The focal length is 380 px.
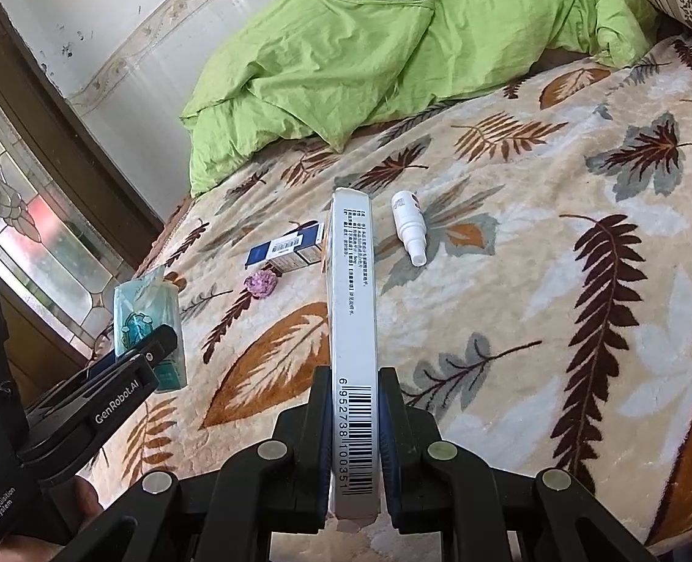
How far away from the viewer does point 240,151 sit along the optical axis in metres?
0.74

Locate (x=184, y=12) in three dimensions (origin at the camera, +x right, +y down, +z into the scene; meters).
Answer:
(-0.476, -0.784, 0.816)

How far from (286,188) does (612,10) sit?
679 millimetres

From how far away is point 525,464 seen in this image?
0.18 meters

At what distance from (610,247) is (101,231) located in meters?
1.28

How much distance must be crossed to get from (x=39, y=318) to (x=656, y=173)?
48.97 inches

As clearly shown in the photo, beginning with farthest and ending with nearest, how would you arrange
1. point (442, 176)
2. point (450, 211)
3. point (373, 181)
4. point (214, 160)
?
point (214, 160), point (373, 181), point (442, 176), point (450, 211)

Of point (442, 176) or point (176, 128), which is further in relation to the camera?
point (176, 128)

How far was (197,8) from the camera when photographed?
809 mm

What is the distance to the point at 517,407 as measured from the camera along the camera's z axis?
0.20m

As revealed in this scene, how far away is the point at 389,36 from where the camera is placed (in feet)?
1.92

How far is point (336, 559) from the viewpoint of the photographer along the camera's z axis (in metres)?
0.20

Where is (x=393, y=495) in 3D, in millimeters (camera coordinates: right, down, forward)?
(10, 46, 71)

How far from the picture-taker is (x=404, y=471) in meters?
0.07

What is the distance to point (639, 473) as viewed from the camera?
0.14 m

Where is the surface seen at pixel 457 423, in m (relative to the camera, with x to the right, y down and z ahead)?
(0.071, 0.090, 0.219)

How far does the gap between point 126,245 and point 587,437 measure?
130.4cm

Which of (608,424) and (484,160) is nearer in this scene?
(608,424)

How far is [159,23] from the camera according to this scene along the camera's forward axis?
837 millimetres

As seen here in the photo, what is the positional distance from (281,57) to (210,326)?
1.702ft

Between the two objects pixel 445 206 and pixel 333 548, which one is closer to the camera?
pixel 333 548

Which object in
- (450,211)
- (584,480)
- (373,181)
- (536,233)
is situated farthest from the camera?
(373,181)

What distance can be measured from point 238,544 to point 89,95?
1488mm
